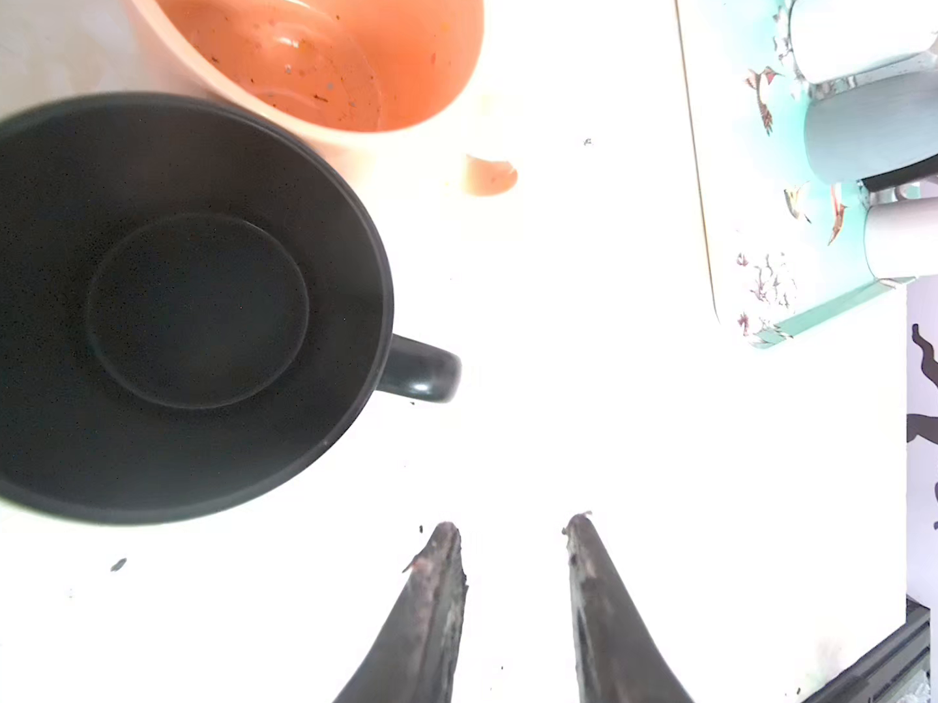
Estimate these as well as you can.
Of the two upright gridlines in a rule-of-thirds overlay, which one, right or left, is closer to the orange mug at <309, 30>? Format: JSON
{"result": "left"}
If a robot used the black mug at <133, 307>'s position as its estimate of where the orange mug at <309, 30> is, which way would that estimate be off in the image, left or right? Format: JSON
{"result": "left"}
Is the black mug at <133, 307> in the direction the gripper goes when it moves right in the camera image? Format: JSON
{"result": "no"}
